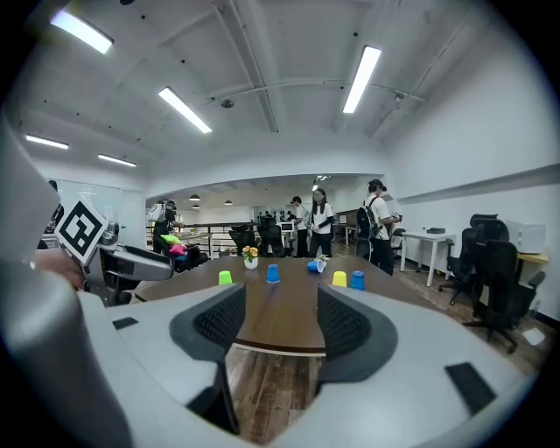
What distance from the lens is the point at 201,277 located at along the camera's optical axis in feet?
2.117

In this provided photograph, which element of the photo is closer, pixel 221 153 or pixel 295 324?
pixel 295 324

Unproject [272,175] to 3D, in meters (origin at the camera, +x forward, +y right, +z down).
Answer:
(3.063, -0.210, -1.090)

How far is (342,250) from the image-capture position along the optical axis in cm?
392.8

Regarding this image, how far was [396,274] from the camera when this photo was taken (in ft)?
6.020

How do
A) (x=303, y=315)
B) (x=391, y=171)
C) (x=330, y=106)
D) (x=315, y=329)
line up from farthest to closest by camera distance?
1. (x=391, y=171)
2. (x=330, y=106)
3. (x=303, y=315)
4. (x=315, y=329)

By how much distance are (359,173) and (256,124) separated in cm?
281.6

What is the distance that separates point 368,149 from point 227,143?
3.706m

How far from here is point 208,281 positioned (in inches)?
24.02

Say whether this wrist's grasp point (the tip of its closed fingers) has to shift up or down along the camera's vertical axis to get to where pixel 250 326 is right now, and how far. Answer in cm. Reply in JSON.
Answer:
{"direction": "down", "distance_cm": 25.7}

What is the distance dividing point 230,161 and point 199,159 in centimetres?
109.0

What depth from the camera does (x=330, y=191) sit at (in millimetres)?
5778

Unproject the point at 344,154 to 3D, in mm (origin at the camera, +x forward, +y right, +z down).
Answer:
(2794, 1508, -1593)

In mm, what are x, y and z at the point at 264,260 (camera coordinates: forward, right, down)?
(1003, -130, 309)

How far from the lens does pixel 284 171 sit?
3019 millimetres

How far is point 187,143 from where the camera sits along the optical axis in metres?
3.176

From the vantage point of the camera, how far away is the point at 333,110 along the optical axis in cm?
228.0

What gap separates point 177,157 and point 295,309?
5.118 meters

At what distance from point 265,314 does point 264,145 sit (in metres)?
3.514

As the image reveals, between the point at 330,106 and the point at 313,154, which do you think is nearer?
the point at 330,106

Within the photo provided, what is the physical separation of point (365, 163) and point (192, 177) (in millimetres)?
4689

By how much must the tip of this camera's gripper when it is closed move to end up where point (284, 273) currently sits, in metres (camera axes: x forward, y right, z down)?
(0.631, 0.027, 0.254)

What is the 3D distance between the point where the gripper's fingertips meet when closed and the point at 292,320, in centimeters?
35.2

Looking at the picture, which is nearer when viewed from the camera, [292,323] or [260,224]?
[292,323]

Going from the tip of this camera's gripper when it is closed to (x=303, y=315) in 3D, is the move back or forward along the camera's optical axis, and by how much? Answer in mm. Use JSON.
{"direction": "forward", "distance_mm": 262}

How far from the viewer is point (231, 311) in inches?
2.83

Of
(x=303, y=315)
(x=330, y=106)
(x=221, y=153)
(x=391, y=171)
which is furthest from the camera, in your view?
(x=221, y=153)
